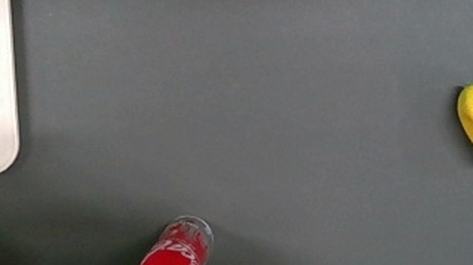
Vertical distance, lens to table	59 cm
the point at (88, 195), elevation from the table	0 cm
